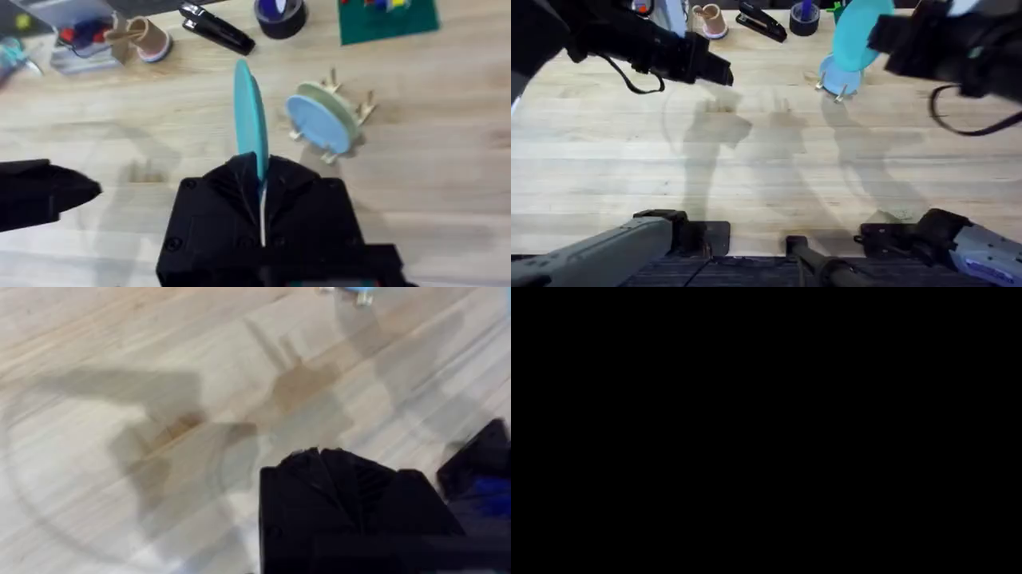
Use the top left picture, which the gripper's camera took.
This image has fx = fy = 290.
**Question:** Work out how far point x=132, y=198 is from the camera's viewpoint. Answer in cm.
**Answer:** Estimated at 54.8 centimetres.

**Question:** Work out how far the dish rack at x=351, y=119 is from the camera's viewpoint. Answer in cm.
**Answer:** Estimated at 38.7 centimetres.

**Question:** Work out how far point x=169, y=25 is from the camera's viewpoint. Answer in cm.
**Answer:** Estimated at 67.2 centimetres.

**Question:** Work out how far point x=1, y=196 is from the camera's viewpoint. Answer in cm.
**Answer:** Estimated at 26.0 centimetres.

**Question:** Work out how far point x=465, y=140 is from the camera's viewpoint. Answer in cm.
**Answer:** Estimated at 42.9 centimetres.

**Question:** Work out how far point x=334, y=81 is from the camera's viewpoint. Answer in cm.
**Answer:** Estimated at 49.6 centimetres.

